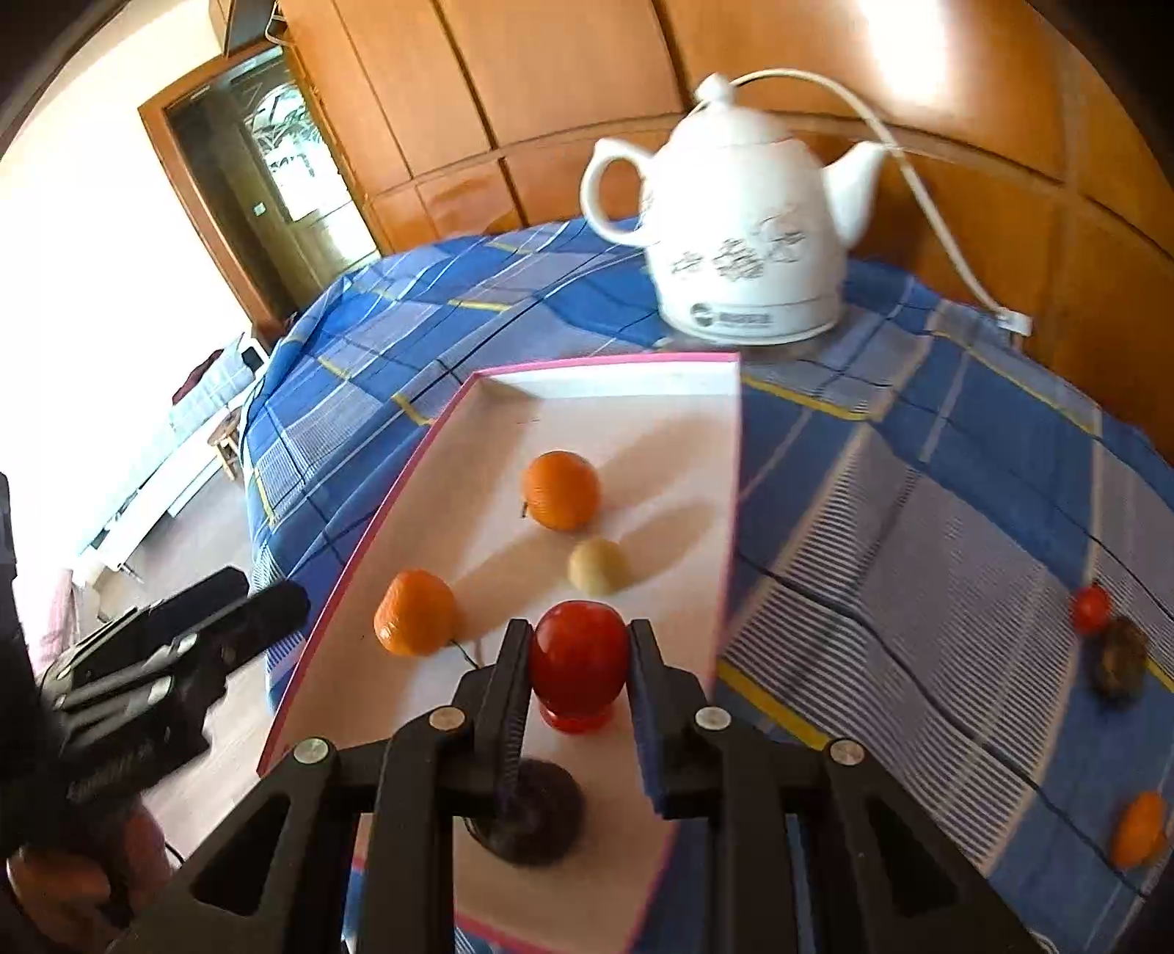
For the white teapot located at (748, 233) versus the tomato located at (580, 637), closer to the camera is the tomato.
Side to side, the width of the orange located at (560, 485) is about 3.7 cm.
